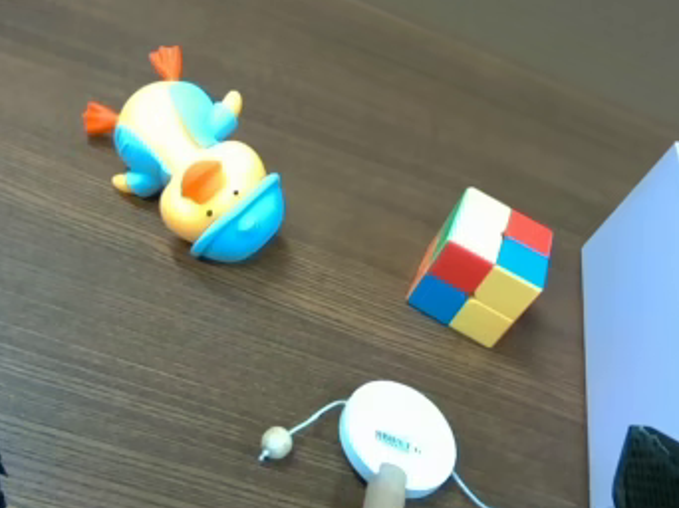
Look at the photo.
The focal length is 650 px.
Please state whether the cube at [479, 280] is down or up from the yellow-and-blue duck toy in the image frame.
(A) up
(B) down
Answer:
(B) down
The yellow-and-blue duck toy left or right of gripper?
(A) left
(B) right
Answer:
(A) left
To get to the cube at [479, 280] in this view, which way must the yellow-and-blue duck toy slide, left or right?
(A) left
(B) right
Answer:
(B) right
